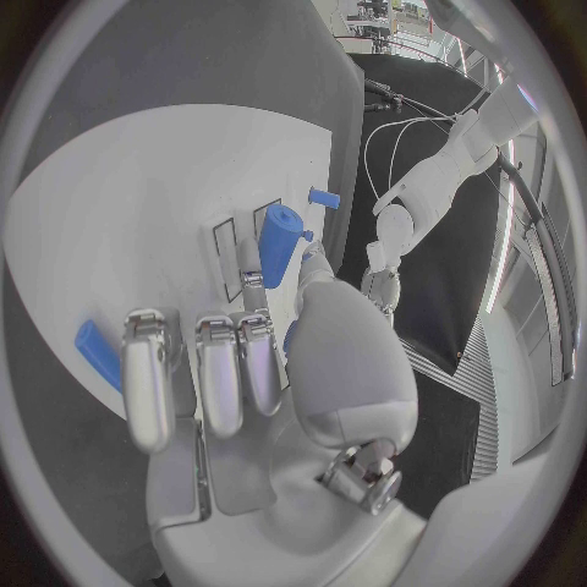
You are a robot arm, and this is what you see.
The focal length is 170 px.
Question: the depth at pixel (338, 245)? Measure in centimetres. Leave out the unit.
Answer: 57.5

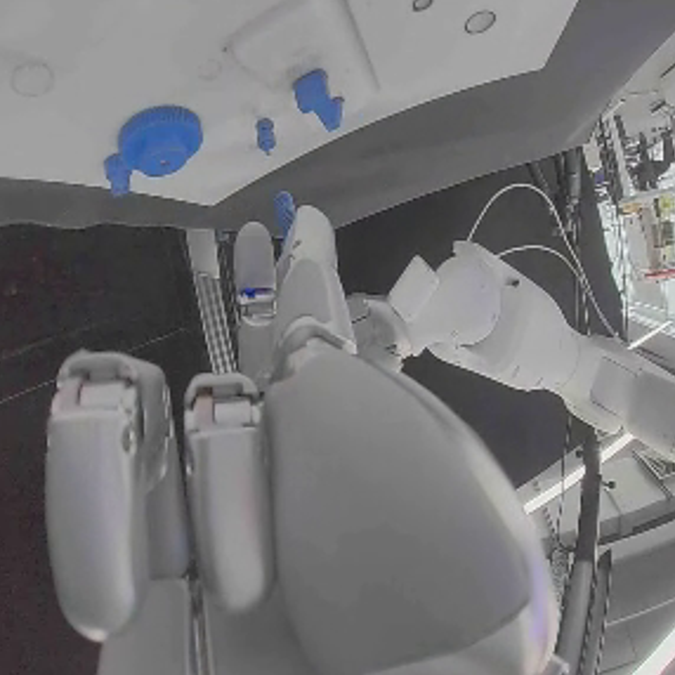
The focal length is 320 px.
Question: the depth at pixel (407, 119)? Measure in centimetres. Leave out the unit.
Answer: 30.7

